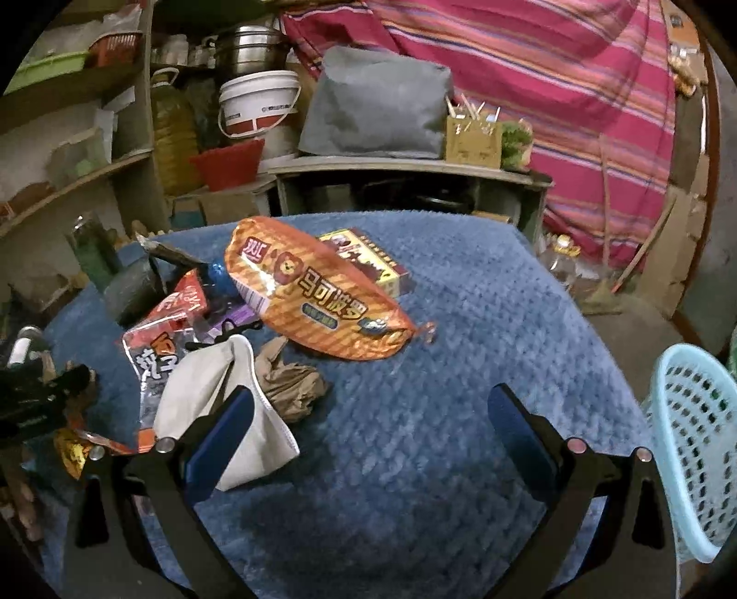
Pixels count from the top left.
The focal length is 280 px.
In camera coordinates, point column 189, row 436 has a depth of 7 centimetres.
In camera coordinates, point column 244, row 179 has a depth of 71 centimetres.
In camera coordinates, point column 563, row 148 has a depth of 84 centimetres.
In camera coordinates, point column 572, row 408 has a depth of 14 centimetres.
In camera coordinates, point column 564, row 105 has a depth of 72 centimetres.
In camera coordinates, point column 302, row 380 has a depth of 15 centimetres.
Measured from the camera, point column 258, row 292 is 17 centimetres away.
